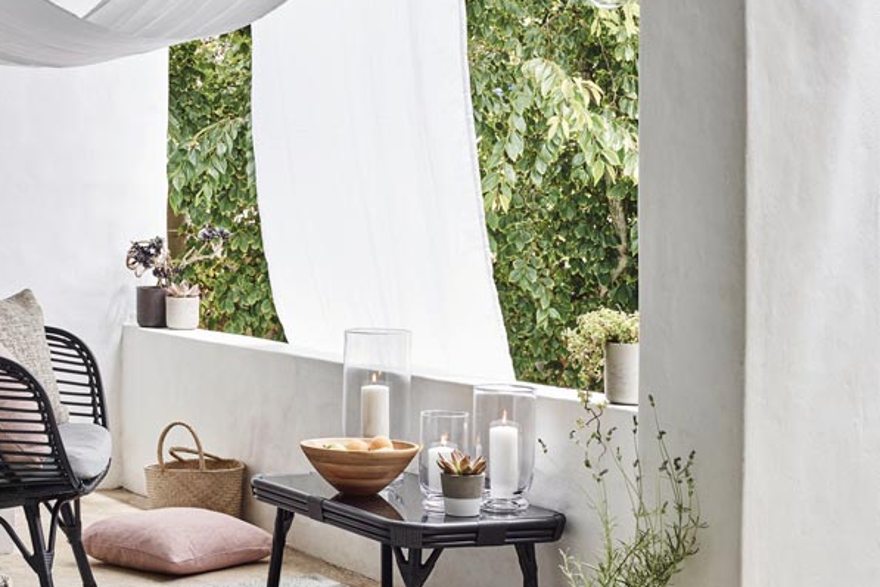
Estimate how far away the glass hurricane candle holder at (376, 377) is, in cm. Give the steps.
Edges: (376, 328), (376, 437)
Real size: about 29.8 cm
Apparent size = 437 - 328 = 109 px
Focal length: about 1460 px
Distance from the camera = focal length * real size / apparent size = 1460 * 29.8 / 109 = 399.2 cm
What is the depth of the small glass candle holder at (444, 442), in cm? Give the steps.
Edges: (445, 410), (441, 512)
Real size: about 25.7 cm
Apparent size = sqrt((445 - 441)^2 + (512 - 410)^2) = 102 px
Distance from the camera = focal length * real size / apparent size = 1460 * 25.7 / 102 = 367.9 cm
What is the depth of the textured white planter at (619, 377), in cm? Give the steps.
Edges: (621, 342), (621, 405)
Real size: about 14.9 cm
Apparent size = 405 - 342 = 63 px
Distance from the camera = focal length * real size / apparent size = 1460 * 14.9 / 63 = 345.3 cm
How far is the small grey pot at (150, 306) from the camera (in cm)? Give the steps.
Edges: (151, 285), (151, 328)
Real size: about 17.0 cm
Apparent size = 328 - 285 = 43 px
Distance from the camera = focal length * real size / apparent size = 1460 * 17.0 / 43 = 577.2 cm
